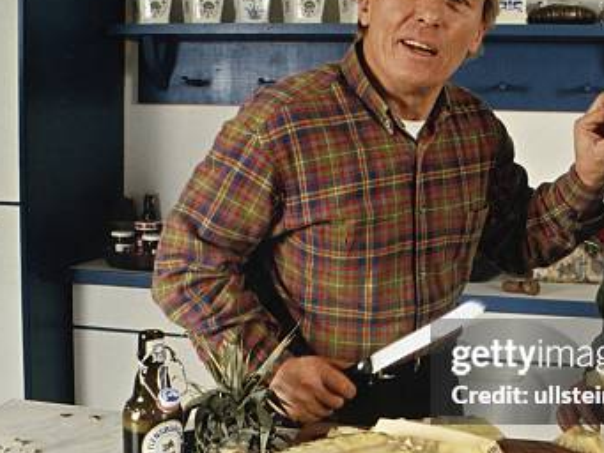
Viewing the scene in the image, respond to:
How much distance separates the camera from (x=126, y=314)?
2.93 meters

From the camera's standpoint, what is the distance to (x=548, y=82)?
2964 millimetres

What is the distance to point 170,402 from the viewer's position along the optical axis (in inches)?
45.7

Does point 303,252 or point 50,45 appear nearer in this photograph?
point 303,252

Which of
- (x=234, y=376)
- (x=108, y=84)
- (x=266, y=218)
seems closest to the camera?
(x=234, y=376)

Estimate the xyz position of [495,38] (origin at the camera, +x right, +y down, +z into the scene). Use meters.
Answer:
(0.57, -0.55, 2.87)

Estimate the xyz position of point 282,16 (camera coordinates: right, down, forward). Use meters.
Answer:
(-0.06, -0.67, 3.16)

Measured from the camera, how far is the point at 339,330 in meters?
1.61

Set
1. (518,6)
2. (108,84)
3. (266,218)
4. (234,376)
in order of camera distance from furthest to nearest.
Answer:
1. (108,84)
2. (518,6)
3. (266,218)
4. (234,376)

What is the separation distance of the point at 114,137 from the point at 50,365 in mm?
808

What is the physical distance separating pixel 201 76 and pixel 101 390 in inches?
41.6

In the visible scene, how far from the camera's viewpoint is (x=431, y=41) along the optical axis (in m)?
1.58

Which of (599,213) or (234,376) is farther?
(599,213)

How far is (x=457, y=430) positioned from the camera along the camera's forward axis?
115cm

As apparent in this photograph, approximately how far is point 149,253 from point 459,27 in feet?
5.13

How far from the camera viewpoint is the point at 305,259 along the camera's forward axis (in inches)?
63.2

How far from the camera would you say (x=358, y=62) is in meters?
1.66

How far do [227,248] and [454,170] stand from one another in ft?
1.33

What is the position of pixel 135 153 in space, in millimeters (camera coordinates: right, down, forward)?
(-565, -249, 3361)

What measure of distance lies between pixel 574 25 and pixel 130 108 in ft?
4.89

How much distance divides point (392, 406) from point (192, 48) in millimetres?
1913

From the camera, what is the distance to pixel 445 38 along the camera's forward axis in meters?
1.59

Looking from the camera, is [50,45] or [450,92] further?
[50,45]
